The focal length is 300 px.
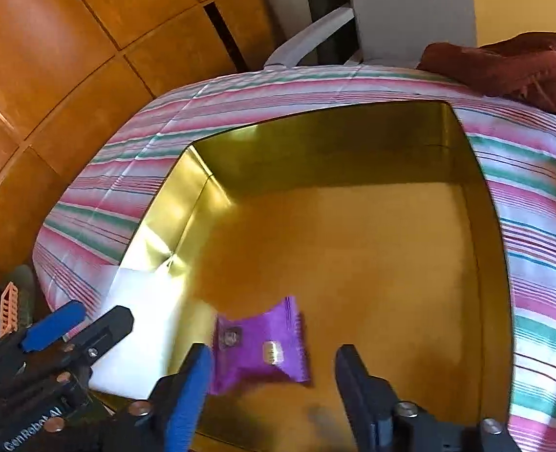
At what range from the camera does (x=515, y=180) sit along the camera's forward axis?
0.648 ft

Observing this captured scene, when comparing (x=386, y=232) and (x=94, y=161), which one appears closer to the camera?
(x=386, y=232)

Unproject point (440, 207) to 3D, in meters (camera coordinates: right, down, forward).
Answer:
(0.126, -0.018, 0.210)

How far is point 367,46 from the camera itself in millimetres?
799

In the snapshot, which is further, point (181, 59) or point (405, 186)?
point (181, 59)

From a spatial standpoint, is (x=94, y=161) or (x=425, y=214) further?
(x=94, y=161)

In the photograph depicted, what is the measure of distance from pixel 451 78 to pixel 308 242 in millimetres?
300

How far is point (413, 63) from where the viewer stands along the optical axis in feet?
2.398

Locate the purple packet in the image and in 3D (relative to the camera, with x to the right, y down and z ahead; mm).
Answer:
[261, 350], at (-9, 71, 163)

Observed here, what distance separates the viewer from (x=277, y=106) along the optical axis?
396 millimetres

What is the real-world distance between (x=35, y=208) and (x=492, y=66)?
0.939 m

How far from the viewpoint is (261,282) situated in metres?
0.227

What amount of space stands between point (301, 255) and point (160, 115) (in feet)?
1.660

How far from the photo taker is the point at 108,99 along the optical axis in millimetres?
712

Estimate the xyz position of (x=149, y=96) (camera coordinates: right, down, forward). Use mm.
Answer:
(-391, -416, 818)

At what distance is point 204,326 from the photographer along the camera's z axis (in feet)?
0.723

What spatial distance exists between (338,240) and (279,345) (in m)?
0.096

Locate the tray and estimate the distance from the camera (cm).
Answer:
(486, 203), 14.9 cm

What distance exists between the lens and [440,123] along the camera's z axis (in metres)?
0.222
